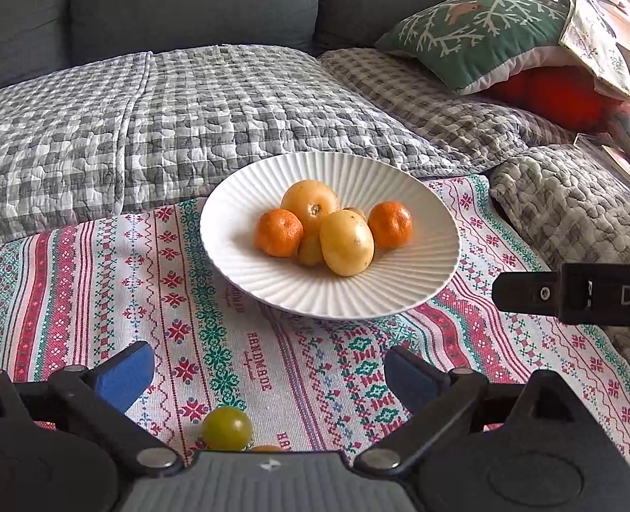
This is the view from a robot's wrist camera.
What depth does the camera see pixel column 546, row 323 at? -> 28.2 cm
What depth does the camera see pixel column 587, row 260 at? -> 31.8 cm
What depth does the camera see pixel column 155, row 452 at? -> 5.9 cm
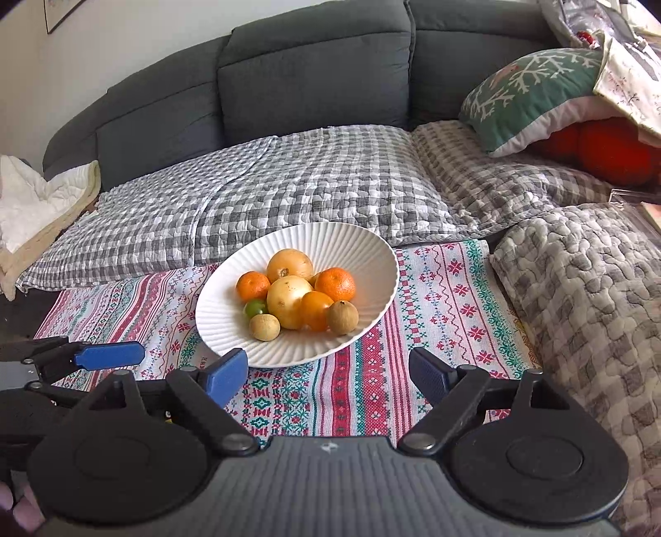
What depth does the camera see pixel column 286, row 50 at? -> 67.0 cm
What depth does the camera see pixel column 351, row 454 at? -> 5.4 cm
What depth does the camera see pixel column 177, row 223 at? -> 43.5 cm
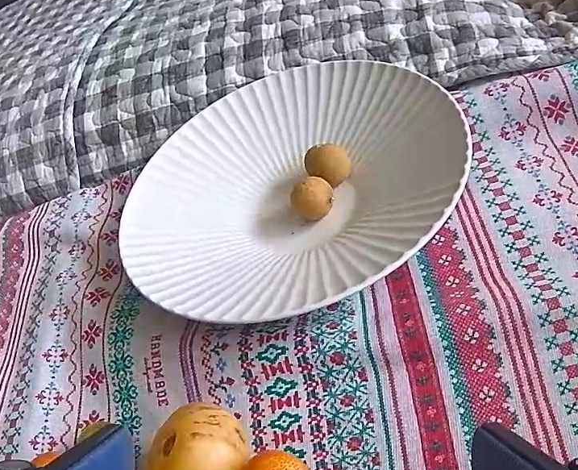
What depth does the camera see pixel column 329, row 65 at? -> 39.9 cm
What depth does the camera see pixel column 417, row 98 at? -> 35.2 cm
What depth does the camera see pixel column 25, row 268 at? -> 42.4 cm
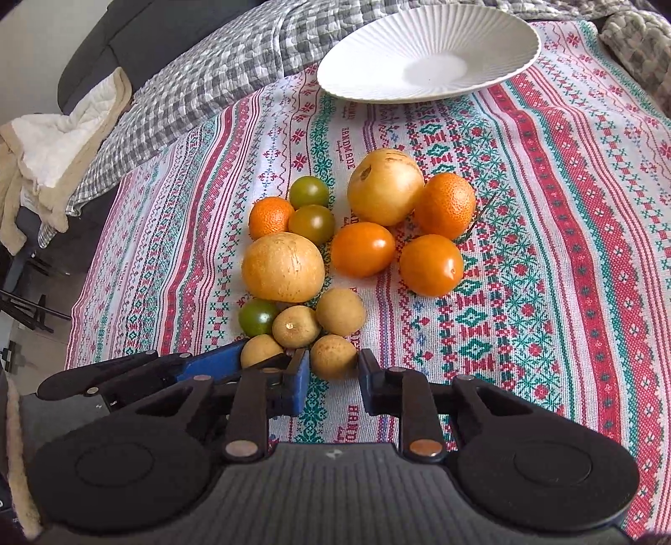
What depth does the camera see pixel column 103, row 172 at? -> 53.7 cm
What depth does the camera see pixel column 152, row 224 at? -> 34.2 cm
What depth does the camera see pixel column 491, row 128 at? -> 17.4 cm
